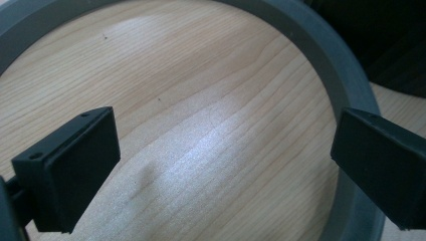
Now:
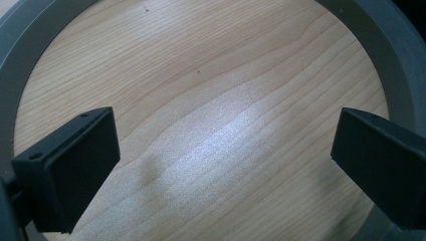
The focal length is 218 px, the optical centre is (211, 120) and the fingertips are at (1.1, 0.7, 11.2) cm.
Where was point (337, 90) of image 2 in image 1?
[291, 110]
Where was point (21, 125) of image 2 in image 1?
out of view
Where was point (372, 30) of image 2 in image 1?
[318, 52]
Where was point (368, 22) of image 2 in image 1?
[314, 45]
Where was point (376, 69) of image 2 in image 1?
[325, 88]
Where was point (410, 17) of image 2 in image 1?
[348, 41]
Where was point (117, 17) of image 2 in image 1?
[74, 46]
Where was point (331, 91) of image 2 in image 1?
[286, 111]
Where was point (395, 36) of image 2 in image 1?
[337, 59]
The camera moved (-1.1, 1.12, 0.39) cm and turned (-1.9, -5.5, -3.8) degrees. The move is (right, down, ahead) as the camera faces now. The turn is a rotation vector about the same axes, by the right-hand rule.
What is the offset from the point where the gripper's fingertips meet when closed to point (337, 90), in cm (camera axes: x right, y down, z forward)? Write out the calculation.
Same point in image 1: (291, 110)
Lens distortion: small
Without the rotation = (291, 110) rotated by (1.9, 5.5, 3.8) degrees = (317, 108)
Parallax in x = 317 - 337 = -20 px
Pixels from centre = 317 - 211 = 106 px
Depth = (focal length × move right - pixels from centre × move ahead) / parallax = (218 × (-1.1) - 106 × 0.39) / (-20) = (-239.8 - 41.34) / (-20) = -281.14 / (-20) = 14.1 cm
Right of the camera = (x - centre x) × depth / focal length = (337 - 211) × 14.1 / 218 = 8.1 cm
Down from the camera = (y - centre y) × depth / focal length = (90 - 120) × 14.1 / 218 = -1.9 cm
From the fingertips = (right, down, depth) - fingertips = (8.1, -1.9, 14.1) - (1.1, 0.7, 11.2) = (7.0, -2.6, 2.9) cm
Between the fingers? no
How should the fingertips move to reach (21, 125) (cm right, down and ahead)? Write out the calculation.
Same point in image 1: out of view, so can't triangulate
Depth by eye ≈ 12.8 cm
Right of the camera = (x - centre x) × depth / focal length = (21 - 211) × 12.8 / 218 = -11.2 cm
Down from the camera = (y - centre y) × depth / focal length = (125 - 120) × 12.8 / 218 = 0.3 cm
From the fingertips = (right, down, depth) - fingertips = (-11.2, 0.3, 12.8) - (1.1, 0.7, 11.2) = (-12.3, -0.4, 1.6) cm
Between the fingers? no
